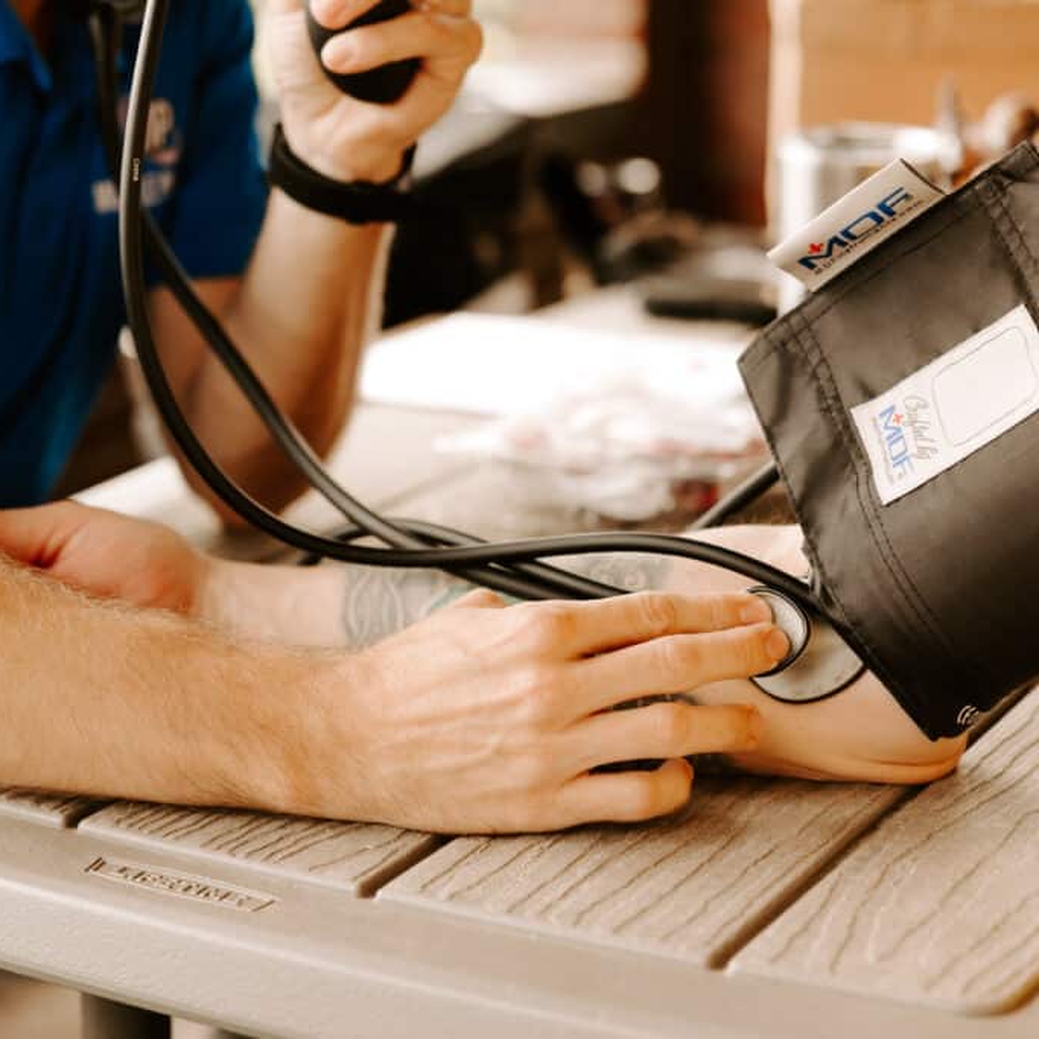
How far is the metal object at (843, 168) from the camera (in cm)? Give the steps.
Edges: (778, 290), (961, 147)
Physical size: about 11.6 cm
Size in the image = sqrt((961 - 778)^2 + (290 - 147)^2) = 232 px
Focal length: about 3460 px
Distance = focal length * physical size / size in the image = 3460 * 11.6 / 232 = 173.0 cm
